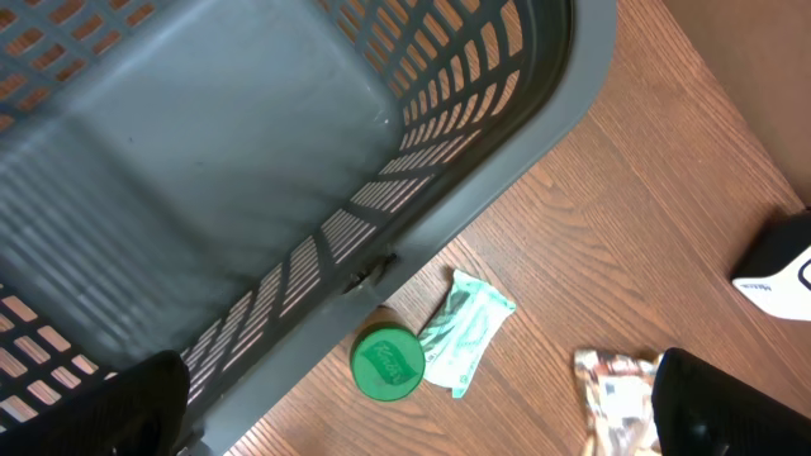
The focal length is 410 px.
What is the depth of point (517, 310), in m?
0.471
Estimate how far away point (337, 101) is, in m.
0.419
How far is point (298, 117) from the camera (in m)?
0.413
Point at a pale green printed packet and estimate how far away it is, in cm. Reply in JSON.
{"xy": [463, 327], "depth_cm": 43.0}
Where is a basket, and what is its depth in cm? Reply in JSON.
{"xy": [260, 146], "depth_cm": 40.8}
